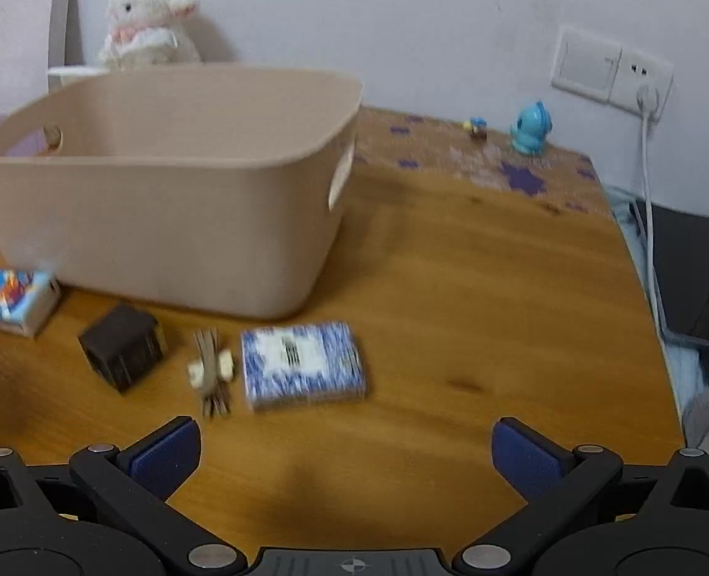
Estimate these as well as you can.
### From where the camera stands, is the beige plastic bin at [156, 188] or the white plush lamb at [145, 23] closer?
the beige plastic bin

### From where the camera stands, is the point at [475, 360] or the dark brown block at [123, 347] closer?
the dark brown block at [123, 347]

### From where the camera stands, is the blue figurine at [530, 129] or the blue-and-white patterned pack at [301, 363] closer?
the blue-and-white patterned pack

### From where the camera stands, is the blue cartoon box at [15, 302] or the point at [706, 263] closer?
the blue cartoon box at [15, 302]

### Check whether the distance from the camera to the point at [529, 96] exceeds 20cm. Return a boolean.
true

